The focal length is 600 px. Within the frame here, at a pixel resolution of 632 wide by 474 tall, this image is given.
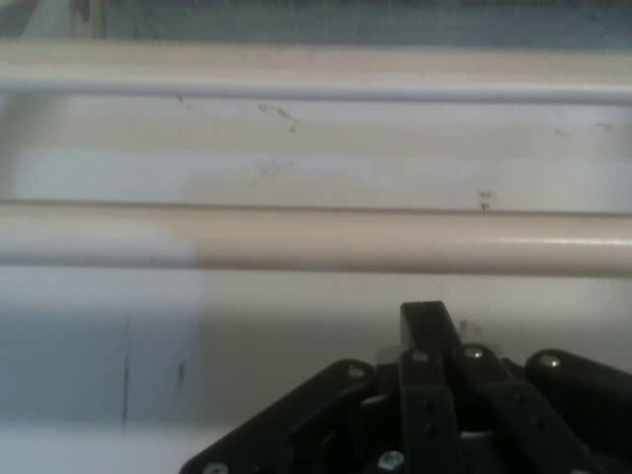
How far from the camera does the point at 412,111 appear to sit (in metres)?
0.378

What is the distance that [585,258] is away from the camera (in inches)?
7.09

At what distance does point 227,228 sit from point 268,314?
134 mm

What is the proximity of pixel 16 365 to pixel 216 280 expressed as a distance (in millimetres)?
104

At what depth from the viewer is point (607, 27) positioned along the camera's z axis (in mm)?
417

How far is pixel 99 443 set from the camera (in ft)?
0.911

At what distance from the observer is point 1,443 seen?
27.7cm

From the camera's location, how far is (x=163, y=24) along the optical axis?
408 millimetres

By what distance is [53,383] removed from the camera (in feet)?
0.956

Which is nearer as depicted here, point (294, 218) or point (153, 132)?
point (294, 218)

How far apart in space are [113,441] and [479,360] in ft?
0.678

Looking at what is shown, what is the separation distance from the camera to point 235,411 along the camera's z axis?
0.937 feet

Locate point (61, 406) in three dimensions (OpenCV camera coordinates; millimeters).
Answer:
(-121, 81, 286)

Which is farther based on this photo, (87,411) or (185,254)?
(87,411)

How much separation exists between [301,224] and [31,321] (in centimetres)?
19.3

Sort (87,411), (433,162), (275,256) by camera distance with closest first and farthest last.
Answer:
(275,256), (87,411), (433,162)

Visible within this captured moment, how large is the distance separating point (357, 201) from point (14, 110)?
221 mm

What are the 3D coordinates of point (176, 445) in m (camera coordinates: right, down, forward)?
(-0.065, 0.097, 0.278)

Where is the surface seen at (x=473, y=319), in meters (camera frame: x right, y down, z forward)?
(0.081, 0.043, 0.310)

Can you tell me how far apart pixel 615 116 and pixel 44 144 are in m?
0.349

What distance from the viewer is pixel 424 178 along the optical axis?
353mm

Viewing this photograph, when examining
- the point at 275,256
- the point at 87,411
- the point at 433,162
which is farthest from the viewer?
the point at 433,162

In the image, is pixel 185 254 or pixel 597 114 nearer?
pixel 185 254
